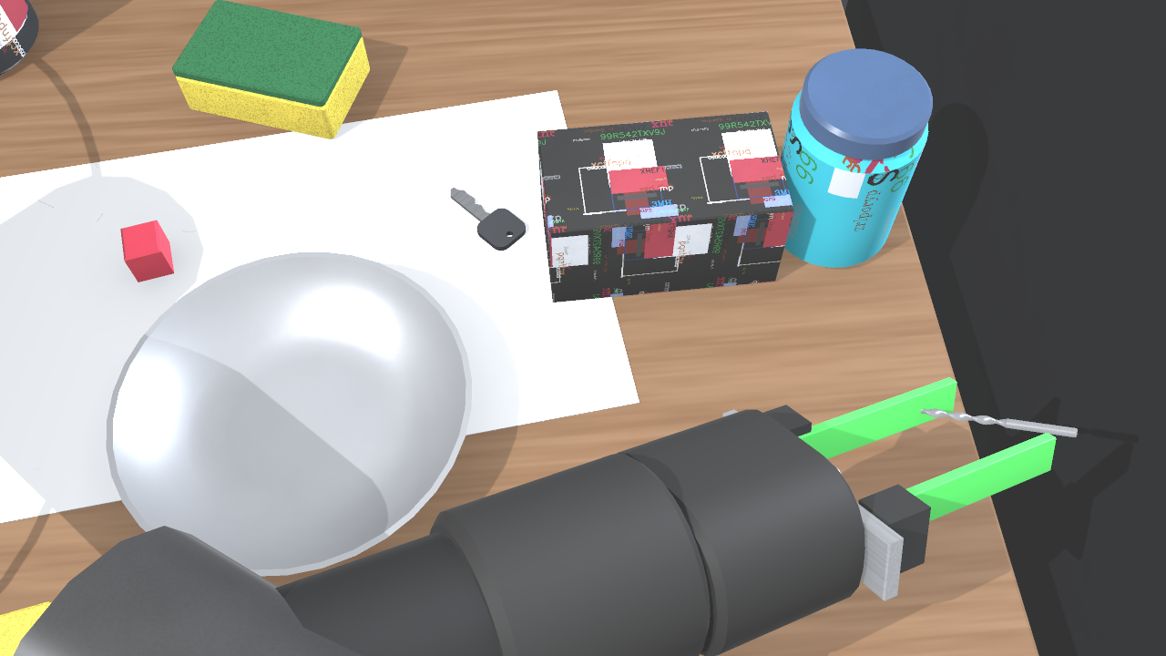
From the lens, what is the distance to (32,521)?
20.38 inches

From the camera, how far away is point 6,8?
645 mm

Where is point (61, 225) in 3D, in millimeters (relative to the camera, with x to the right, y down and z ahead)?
(-296, -58, 608)

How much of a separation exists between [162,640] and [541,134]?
0.36 m

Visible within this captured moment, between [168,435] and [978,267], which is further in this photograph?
[978,267]

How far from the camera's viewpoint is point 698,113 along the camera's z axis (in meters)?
0.65

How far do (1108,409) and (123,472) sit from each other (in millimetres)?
454

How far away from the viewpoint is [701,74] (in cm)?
66.8

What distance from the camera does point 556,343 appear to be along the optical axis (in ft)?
1.86

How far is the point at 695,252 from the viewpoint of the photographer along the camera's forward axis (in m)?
0.55

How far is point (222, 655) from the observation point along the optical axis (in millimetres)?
255

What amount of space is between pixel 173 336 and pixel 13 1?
0.27 m

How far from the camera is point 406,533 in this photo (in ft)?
1.69

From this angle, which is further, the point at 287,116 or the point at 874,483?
the point at 287,116

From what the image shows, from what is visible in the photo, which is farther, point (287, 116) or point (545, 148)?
point (287, 116)

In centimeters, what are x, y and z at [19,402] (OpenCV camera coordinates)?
(-28.9, 3.8, 55.0)
